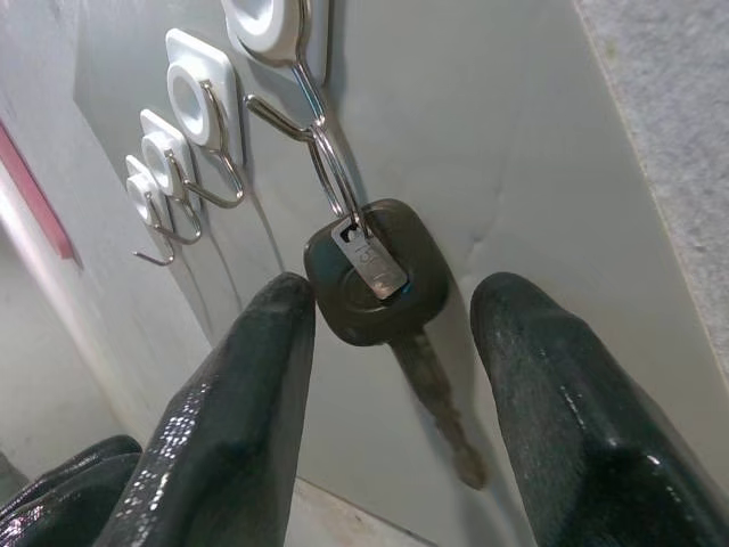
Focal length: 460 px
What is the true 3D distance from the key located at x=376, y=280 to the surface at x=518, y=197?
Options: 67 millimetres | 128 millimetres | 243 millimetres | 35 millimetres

35 millimetres

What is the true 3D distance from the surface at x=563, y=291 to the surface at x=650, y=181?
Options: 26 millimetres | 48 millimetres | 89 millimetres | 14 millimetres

26 millimetres

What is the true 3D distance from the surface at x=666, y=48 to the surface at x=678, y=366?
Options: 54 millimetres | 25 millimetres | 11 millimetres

54 millimetres

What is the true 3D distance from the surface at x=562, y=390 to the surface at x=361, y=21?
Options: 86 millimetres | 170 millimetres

86 millimetres

